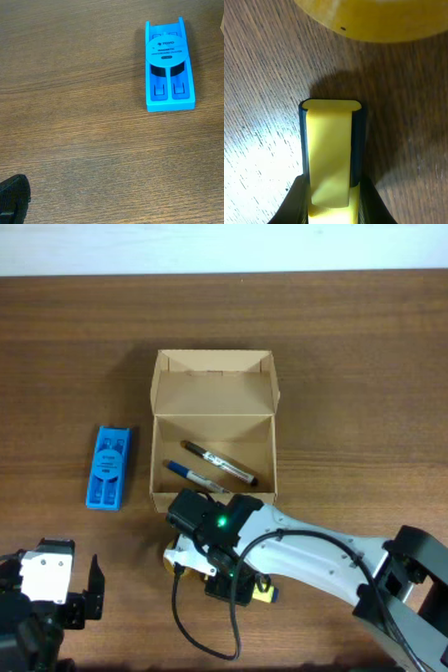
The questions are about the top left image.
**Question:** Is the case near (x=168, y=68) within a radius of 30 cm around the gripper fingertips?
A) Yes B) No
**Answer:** A)

